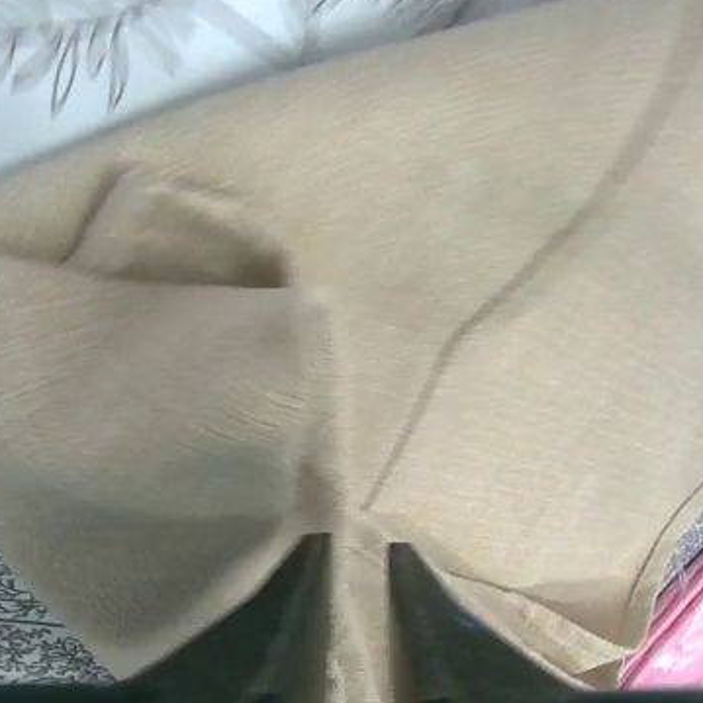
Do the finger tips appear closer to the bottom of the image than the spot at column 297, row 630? Nope.
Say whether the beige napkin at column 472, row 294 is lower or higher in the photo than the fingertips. In the photo, the beige napkin at column 472, row 294 appears higher than the fingertips.
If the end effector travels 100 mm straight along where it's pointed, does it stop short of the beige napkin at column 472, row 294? nope
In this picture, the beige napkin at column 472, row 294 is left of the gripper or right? That's right.
